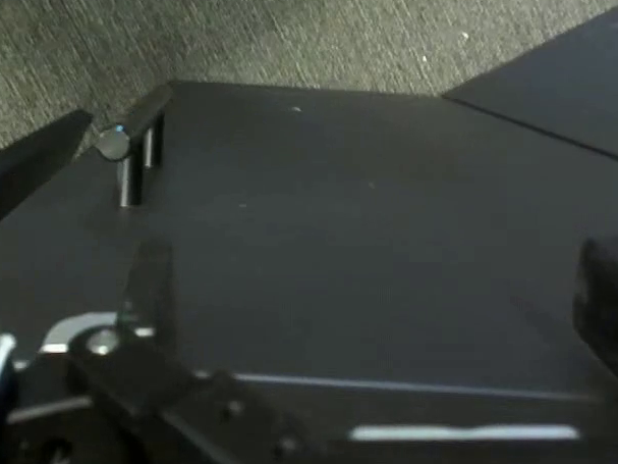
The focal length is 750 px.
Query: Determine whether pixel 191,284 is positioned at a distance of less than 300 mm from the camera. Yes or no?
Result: Yes
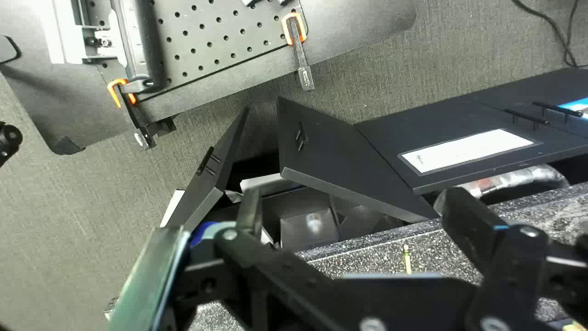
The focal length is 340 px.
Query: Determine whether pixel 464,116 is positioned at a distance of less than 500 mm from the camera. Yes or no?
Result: No
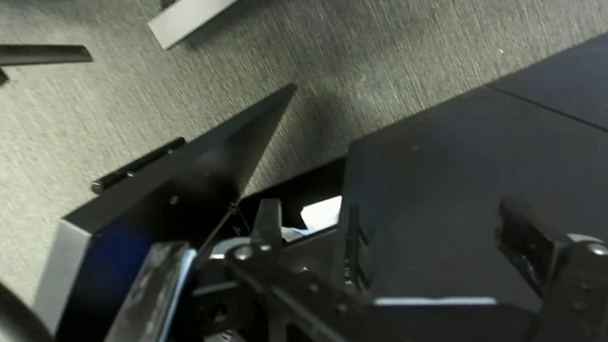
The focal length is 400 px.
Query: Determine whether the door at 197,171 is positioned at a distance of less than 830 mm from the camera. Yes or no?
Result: Yes
